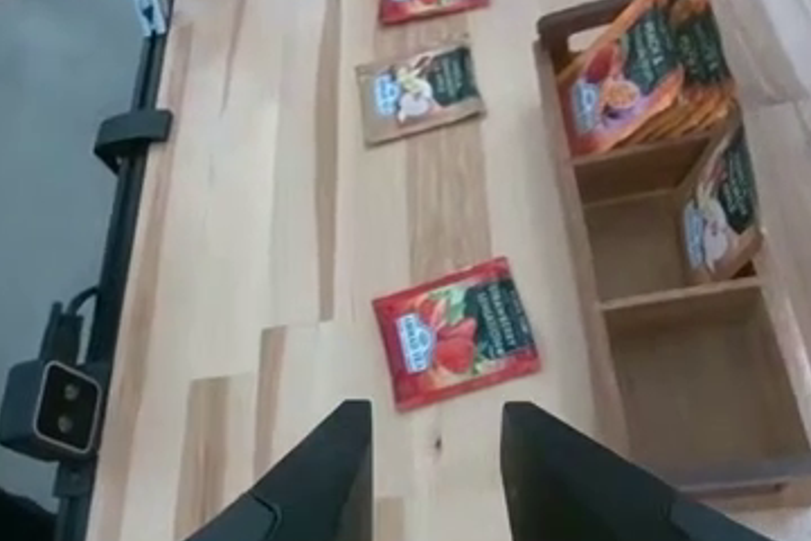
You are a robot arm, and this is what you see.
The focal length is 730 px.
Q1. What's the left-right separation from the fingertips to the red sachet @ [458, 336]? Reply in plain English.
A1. Should be 1.4 inches to the right.

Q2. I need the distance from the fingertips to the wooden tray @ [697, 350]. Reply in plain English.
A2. 10.4 inches in a straight line.

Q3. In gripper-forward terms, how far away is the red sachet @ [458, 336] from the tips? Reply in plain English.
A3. About 9.8 inches, forward only.

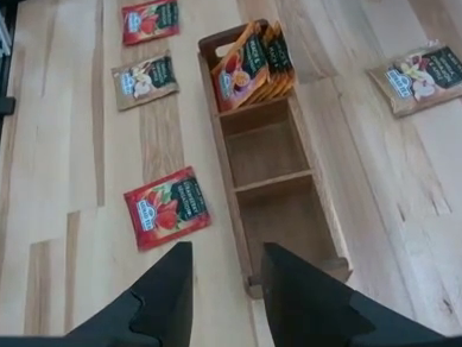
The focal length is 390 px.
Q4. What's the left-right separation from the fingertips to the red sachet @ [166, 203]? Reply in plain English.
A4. Should be 1.3 inches to the left.

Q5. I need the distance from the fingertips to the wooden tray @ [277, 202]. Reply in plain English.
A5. 9.6 inches in a straight line.

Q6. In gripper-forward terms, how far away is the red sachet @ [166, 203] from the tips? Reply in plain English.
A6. About 10.0 inches, forward only.

